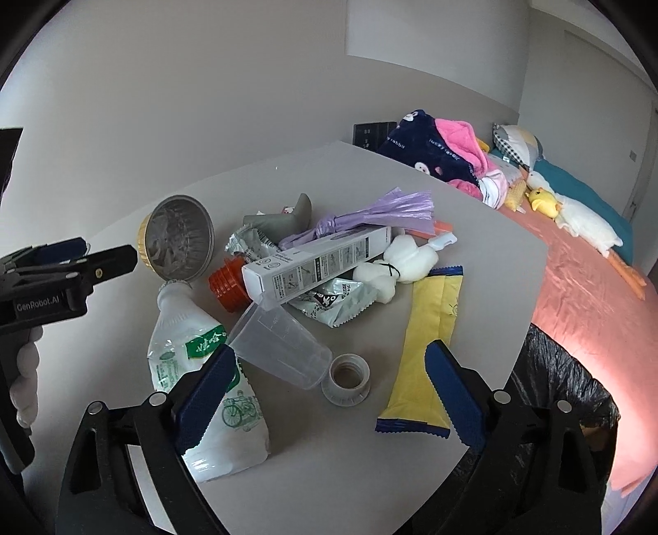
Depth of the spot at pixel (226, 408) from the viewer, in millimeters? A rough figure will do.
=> 108
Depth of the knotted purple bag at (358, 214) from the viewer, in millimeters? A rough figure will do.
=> 227
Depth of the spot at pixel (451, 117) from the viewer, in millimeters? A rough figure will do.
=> 804
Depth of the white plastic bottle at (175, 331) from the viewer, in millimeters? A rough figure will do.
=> 141
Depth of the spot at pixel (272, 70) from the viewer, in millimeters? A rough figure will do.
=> 323
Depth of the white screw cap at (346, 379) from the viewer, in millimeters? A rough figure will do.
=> 147
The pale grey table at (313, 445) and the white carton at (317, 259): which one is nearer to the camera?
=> pale grey table
